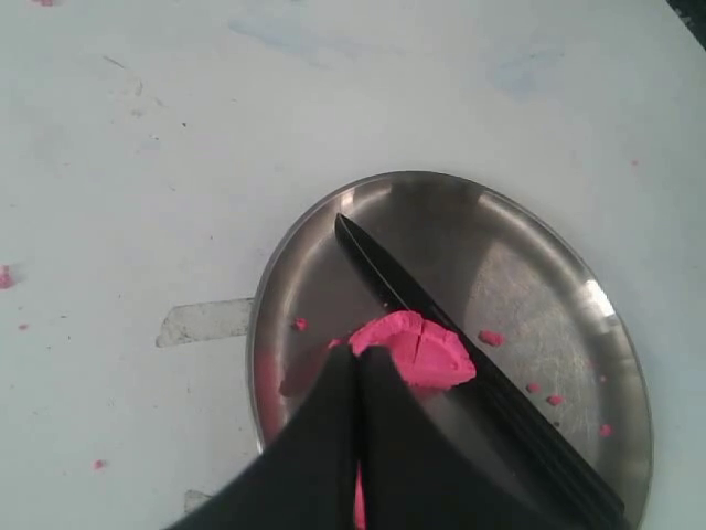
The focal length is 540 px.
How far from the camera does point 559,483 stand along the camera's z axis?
309 millimetres

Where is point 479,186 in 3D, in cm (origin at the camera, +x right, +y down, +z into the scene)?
(8.9, -3.8, 38.0)

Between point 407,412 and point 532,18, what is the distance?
0.544 m

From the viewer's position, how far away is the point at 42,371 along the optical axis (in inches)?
9.80

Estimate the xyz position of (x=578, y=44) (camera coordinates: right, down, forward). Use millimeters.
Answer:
(228, -196, 551)

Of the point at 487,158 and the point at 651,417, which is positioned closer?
the point at 651,417

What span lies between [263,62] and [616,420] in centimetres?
33.2

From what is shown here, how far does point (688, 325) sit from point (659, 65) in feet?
1.033

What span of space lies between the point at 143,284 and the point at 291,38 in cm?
22.2

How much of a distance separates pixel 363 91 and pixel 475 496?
37.1 cm

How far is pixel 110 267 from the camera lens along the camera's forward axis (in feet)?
0.922

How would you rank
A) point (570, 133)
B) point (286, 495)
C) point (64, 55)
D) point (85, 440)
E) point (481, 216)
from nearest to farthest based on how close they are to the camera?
point (286, 495), point (85, 440), point (64, 55), point (481, 216), point (570, 133)

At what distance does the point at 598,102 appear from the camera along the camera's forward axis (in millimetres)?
516

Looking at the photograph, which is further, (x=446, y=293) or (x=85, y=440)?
(x=446, y=293)

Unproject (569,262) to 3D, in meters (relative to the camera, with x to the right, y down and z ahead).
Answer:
(0.152, 0.015, 0.380)

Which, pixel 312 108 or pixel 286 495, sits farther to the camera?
pixel 312 108

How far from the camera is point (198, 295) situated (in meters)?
0.290

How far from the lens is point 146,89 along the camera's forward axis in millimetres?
339

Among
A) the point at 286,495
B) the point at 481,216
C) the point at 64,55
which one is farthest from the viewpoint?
the point at 481,216

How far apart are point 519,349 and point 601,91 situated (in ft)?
1.009

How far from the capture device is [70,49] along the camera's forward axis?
1.092 feet

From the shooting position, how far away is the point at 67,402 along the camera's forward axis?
0.811 feet

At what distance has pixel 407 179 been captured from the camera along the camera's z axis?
36.2 centimetres
